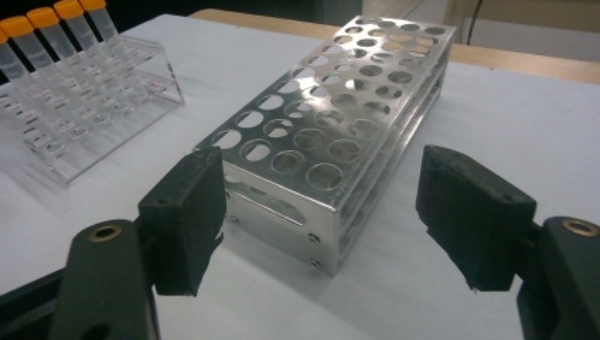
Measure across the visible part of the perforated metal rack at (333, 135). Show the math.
Physical size ≈ 12.0 cm
Edges: (270, 85), (399, 159)
Size in pixels = √((399 - 270)² + (159 - 85)²) = 149 px
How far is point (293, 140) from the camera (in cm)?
18.8
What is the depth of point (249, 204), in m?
0.200
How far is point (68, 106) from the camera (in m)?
0.265
